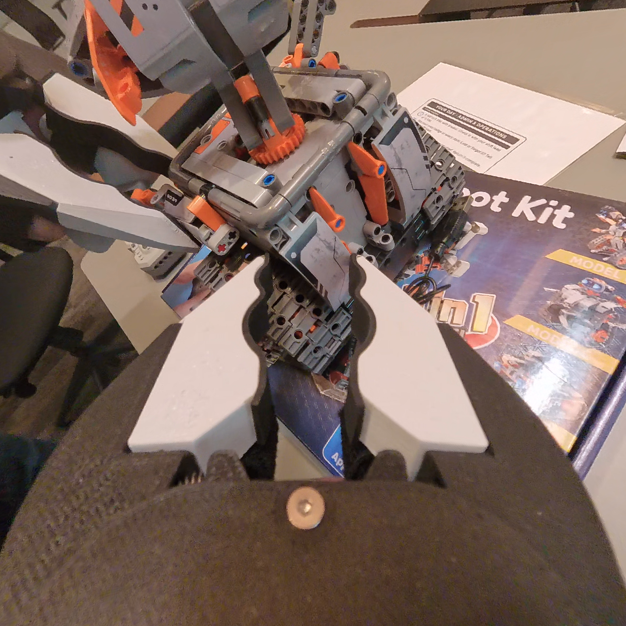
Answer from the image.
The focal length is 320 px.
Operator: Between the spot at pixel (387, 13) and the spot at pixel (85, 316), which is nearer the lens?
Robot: Going with the spot at pixel (387, 13).
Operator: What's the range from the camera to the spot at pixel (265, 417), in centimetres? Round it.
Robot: The spot at pixel (265, 417) sits about 8 centimeters away.
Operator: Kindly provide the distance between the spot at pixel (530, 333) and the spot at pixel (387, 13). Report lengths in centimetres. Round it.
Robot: About 56 centimeters apart.
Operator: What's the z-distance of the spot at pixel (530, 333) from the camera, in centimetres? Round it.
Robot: Looks like 17 centimeters.
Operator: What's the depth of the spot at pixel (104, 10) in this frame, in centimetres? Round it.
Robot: I'd say 9 centimeters.
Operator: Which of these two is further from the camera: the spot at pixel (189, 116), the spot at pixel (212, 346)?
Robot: Looks like the spot at pixel (189, 116).
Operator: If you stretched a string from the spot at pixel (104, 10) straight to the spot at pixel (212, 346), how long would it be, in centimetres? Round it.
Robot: Around 11 centimeters, point to point.
